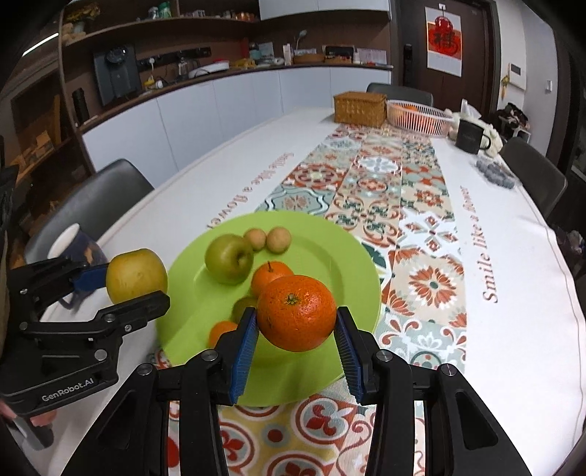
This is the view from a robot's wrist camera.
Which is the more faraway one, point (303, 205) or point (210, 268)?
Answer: point (303, 205)
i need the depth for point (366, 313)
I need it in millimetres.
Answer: 177
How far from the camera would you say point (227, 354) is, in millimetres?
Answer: 75
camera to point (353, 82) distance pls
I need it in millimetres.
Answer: 1304
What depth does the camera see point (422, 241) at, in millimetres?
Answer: 255
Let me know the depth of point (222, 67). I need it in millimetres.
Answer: 929
